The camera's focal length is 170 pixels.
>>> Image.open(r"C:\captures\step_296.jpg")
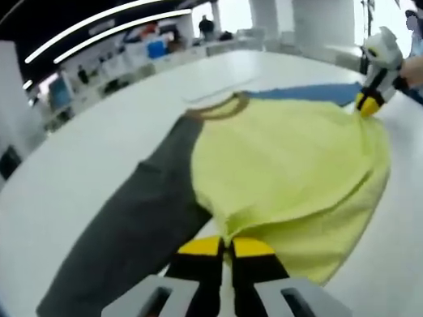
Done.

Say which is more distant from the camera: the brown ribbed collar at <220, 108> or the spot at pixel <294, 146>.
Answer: Of the two, the brown ribbed collar at <220, 108> and the spot at pixel <294, 146>, the farther is the brown ribbed collar at <220, 108>.
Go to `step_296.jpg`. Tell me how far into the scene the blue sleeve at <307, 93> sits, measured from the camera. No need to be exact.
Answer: The estimated depth of the blue sleeve at <307, 93> from the camera is 13 inches.
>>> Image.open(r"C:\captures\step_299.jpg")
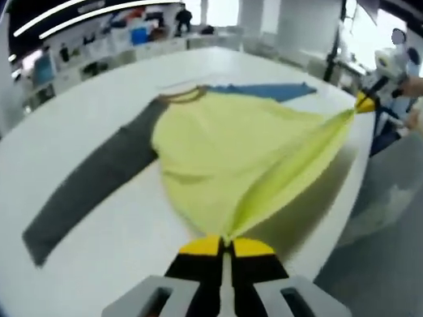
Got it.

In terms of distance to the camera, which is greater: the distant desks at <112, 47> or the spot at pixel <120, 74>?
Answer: Between the distant desks at <112, 47> and the spot at pixel <120, 74>, the more distant from the lens is the distant desks at <112, 47>.
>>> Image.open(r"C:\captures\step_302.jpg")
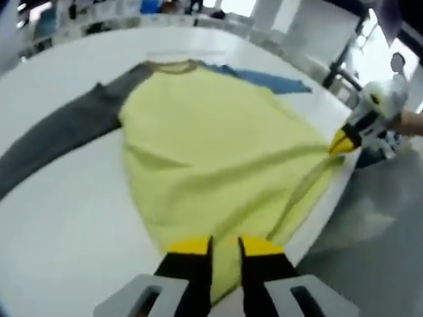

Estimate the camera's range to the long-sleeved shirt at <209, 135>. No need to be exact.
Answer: The long-sleeved shirt at <209, 135> appears at a camera distance of 9 inches.
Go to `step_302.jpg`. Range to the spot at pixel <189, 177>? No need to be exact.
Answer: The distance from the camera to the spot at pixel <189, 177> is 7 inches.
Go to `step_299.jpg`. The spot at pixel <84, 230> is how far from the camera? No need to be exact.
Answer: The depth of the spot at pixel <84, 230> is 7 inches.
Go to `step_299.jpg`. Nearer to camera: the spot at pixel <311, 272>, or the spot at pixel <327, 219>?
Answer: Of the spot at pixel <311, 272> and the spot at pixel <327, 219>, the camera is closer to the spot at pixel <311, 272>.
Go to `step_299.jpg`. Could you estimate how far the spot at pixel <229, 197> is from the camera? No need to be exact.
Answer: The spot at pixel <229, 197> sits 8 inches from the camera.
